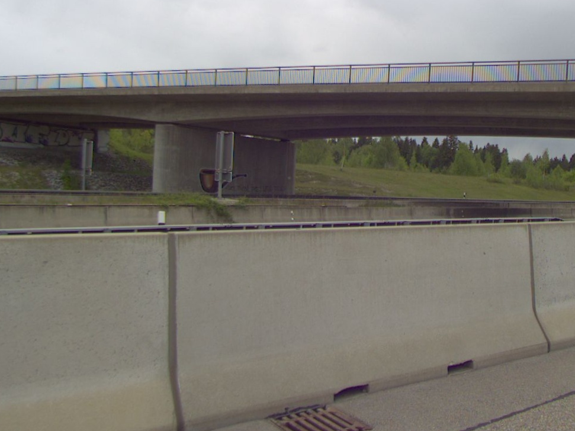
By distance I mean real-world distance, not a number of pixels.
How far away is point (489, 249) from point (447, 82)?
31490mm

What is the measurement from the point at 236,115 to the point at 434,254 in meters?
37.9

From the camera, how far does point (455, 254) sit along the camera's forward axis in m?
4.93

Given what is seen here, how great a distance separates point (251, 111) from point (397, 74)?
11634 mm

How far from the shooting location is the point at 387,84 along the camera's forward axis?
3373cm

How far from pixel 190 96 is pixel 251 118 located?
14.7ft

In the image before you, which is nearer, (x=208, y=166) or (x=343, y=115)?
(x=343, y=115)

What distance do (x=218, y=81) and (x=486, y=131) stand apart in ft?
65.7

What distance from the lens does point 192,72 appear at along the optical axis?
4104 centimetres

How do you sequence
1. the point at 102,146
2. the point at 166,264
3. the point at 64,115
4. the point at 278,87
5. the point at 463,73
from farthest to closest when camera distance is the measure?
the point at 102,146
the point at 64,115
the point at 278,87
the point at 463,73
the point at 166,264

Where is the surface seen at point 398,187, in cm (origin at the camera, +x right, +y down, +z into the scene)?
(1371, -329, 7068)

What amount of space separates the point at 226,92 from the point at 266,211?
1527 centimetres

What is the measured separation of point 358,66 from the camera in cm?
3488

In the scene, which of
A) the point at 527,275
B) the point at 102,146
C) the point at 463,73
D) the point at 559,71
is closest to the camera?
the point at 527,275

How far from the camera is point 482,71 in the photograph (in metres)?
31.1

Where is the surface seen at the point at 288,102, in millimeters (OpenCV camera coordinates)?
(145, -7403, 39477)

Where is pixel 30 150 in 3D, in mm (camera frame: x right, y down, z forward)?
(-24257, -6013, 58797)

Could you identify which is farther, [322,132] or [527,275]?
[322,132]

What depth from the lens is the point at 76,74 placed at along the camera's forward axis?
4655 centimetres

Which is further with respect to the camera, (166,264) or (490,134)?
(490,134)

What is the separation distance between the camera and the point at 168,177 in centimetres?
4468

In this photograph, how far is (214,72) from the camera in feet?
132

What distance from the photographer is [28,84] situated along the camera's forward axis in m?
49.6
